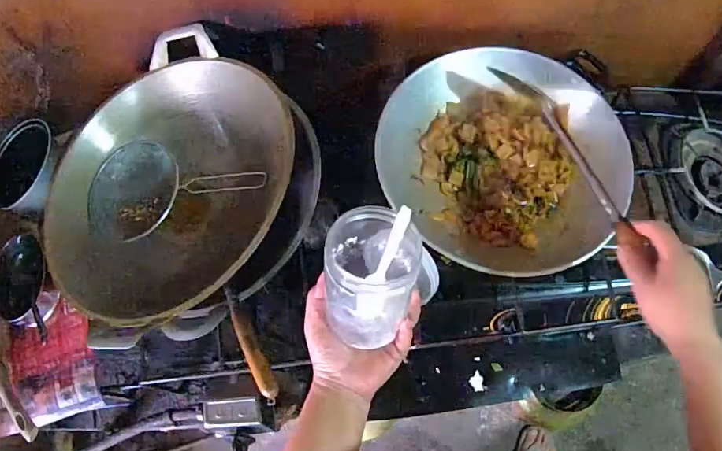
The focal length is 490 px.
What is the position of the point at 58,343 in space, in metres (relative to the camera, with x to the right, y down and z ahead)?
(-0.498, 0.172, 0.657)

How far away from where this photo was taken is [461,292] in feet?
2.204

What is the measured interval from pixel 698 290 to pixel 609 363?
41.7cm

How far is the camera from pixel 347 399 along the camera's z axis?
0.481 m

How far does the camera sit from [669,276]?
0.377m

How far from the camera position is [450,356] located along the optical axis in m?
0.717

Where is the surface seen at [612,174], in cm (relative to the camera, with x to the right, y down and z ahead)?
(34.2, -7.7, 60.5)

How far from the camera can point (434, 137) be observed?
27.18 inches

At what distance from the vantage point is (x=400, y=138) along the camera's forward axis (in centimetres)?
65.6

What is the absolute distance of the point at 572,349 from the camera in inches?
27.98

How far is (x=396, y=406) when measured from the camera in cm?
75.8

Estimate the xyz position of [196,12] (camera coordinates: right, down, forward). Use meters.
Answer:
(-0.250, -0.308, 0.632)

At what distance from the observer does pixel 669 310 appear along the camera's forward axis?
1.193 ft
